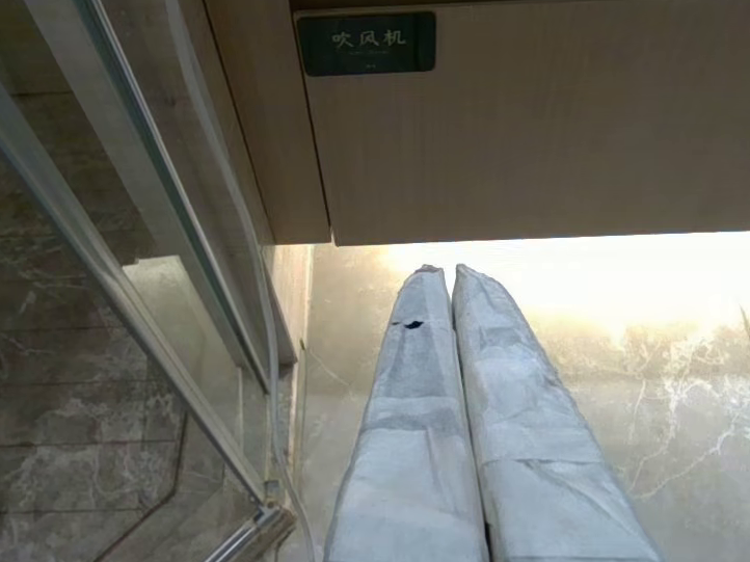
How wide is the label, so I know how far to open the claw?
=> 1.7 inches
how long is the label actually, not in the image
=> 3.7 inches
